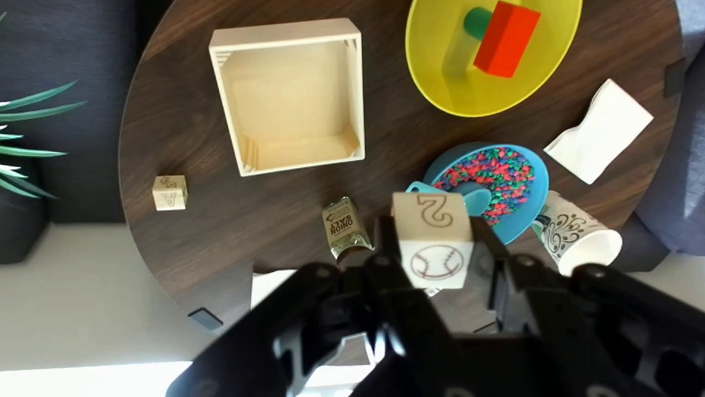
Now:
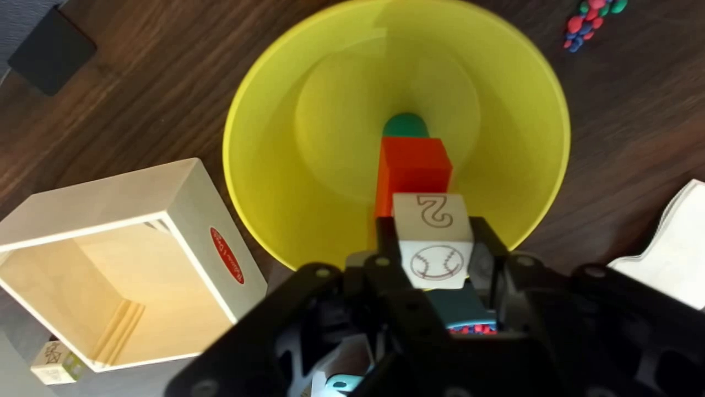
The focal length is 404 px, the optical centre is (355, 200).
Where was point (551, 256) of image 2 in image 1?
[528, 128]
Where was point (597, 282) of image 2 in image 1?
on the gripper
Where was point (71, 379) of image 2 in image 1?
[183, 205]
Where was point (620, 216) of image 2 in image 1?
[569, 102]
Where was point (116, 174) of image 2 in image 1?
[285, 22]
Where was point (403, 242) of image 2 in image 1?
moved
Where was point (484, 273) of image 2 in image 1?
on the gripper
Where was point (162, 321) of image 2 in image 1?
[279, 151]
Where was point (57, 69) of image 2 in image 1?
out of view
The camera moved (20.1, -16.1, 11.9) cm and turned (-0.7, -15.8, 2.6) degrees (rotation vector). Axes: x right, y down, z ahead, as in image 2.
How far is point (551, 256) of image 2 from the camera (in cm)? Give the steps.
In image 1: (528, 128)
Lens distortion: small
Corrected for the turn = (528, 128) rotated by (0.7, 15.8, -2.6) degrees = (678, 97)
Disparity in y = 97 - 256 = -159 px
Pixels from centre = 97 - 200 = -103 px
Depth = (focal length · move down - pixels from centre · move ahead) / disparity = (404 · (-16.1) - (-103) · 11.9) / (-159) = (-6504.4 - (-1225.7)) / (-159) = -5278.7 / (-159) = 33.2 cm
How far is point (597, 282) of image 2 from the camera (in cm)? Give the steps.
In image 1: it moves with the camera, so can't triangulate
Estimated depth ≈ 11.4 cm
